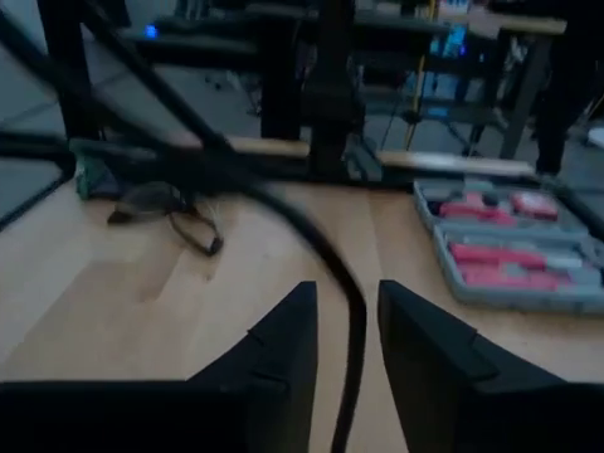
Query: The tool case near (534, 246) is how far from the camera, in mm? Number only.
Result: 476
Query: How much distance separates the camera from the surface at (35, 246), in mm? Number only.
Result: 442
Query: what's the gap in depth from the surface at (555, 130) to the surface at (33, 116)
Give it in mm. Number only.
Result: 649
Query: the depth at the surface at (414, 290), in mm? Number only.
Result: 419
Query: Give me the direct distance from the surface at (35, 246) to the tool case near (534, 246). Give it in mm. Number only.
Result: 561
Query: Could you tell me how far apart the surface at (546, 305) and the surface at (555, 130) really are, in mm? Number only.
Result: 2460
Query: Let me know the depth of the surface at (87, 291). Give it in mm. Number only.
Result: 385
Query: Can you tell if the surface at (546, 305) is more than 940 millimeters away from the camera?
Result: Nope
